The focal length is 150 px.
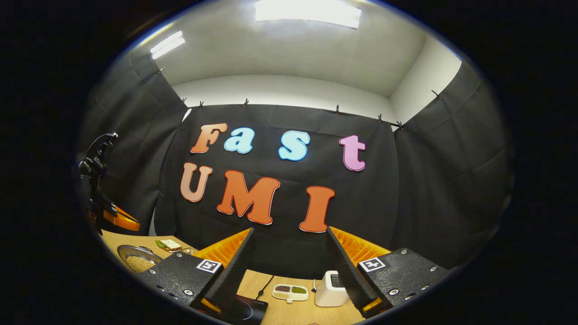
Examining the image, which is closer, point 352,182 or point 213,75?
point 352,182

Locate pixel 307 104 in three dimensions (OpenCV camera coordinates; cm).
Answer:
(23.4, -94.4, 151.5)

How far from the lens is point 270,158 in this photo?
0.790 metres

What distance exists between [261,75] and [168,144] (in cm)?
169.1

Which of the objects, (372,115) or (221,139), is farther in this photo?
(372,115)

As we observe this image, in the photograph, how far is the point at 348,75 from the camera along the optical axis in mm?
1401

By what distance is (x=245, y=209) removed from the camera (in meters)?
0.739

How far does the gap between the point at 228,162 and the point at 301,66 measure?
1.734 m

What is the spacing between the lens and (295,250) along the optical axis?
65.4 centimetres

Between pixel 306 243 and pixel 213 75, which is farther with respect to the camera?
pixel 213 75

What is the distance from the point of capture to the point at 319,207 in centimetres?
69.5

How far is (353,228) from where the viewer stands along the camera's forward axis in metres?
0.654

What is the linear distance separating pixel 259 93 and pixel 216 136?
45.30 inches

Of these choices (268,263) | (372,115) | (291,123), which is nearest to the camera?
(268,263)

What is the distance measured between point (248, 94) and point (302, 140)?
1.370m

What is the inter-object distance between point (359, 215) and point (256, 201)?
0.536 meters

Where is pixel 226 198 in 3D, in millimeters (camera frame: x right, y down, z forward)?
(-337, 136, 770)

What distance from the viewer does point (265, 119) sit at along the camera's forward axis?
86.7cm

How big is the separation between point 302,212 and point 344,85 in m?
1.960

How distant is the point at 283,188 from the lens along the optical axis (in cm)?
73.7

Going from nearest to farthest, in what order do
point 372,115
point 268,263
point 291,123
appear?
point 268,263, point 291,123, point 372,115

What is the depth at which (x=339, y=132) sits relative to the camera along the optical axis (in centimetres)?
78.4

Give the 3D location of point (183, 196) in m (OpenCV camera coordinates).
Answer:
(-0.690, 0.147, 0.806)
